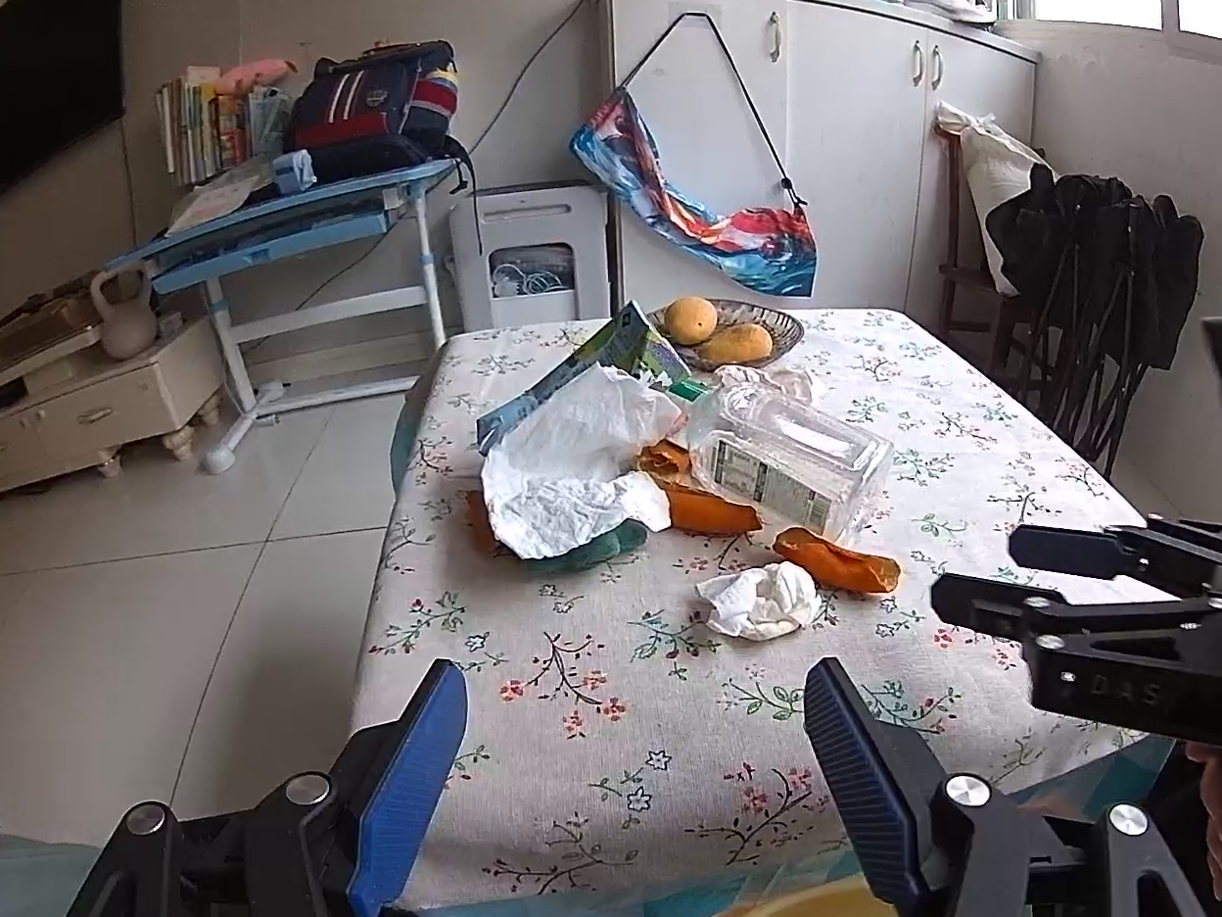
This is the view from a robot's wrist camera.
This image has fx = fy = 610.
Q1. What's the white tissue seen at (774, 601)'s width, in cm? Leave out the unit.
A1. 3.3

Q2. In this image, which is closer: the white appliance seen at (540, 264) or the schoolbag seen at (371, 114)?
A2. schoolbag

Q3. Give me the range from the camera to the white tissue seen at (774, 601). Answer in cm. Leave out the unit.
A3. 27.0

